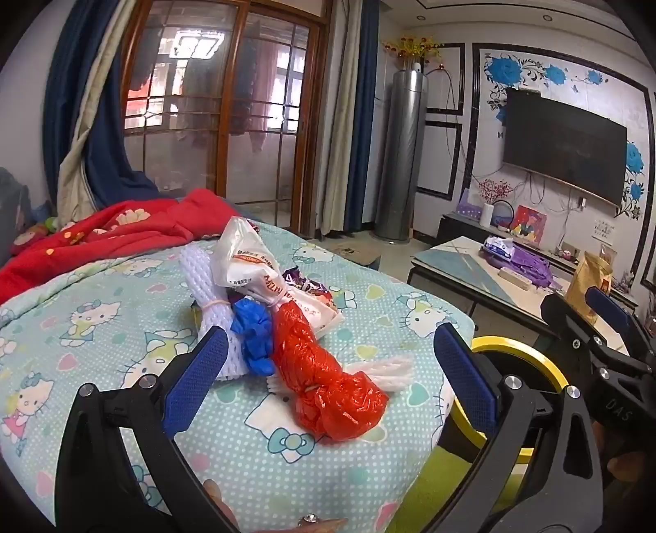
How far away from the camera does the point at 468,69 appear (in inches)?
66.52

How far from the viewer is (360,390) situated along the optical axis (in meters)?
0.178

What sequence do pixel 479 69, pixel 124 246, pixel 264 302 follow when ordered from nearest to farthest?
pixel 264 302 → pixel 124 246 → pixel 479 69

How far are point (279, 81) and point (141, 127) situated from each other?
1178mm

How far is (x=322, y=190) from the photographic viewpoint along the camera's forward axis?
221.4 centimetres

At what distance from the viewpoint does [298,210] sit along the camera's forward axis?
92.02 inches

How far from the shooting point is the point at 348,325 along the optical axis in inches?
13.13

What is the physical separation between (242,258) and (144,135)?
5.720ft

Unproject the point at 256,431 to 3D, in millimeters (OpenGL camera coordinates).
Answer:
(-61, -145, -173)

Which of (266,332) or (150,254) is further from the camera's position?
(150,254)

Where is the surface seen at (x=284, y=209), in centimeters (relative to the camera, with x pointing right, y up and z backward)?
(-40.0, 48.0, -228.2)

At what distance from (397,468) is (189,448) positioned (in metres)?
0.171

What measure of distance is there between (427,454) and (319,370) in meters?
0.135

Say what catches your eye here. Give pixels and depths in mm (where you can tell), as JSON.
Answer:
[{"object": "mint-green cartoon-cat bedspread", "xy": [103, 312]}, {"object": "crumpled red plastic bag", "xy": [328, 381], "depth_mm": 184}, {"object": "scrunched blue glove", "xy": [252, 336], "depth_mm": 205}, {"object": "frayed white strip", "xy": [390, 371], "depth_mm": 213}, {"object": "yellow-rimmed bin", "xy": [513, 349], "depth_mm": 376}, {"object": "white printed plastic bag", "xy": [250, 254], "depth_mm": 240}]

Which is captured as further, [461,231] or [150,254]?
[461,231]

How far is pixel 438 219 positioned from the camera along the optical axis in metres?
2.425

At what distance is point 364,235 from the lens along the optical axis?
261.5 cm

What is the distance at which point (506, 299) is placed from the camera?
0.725 m
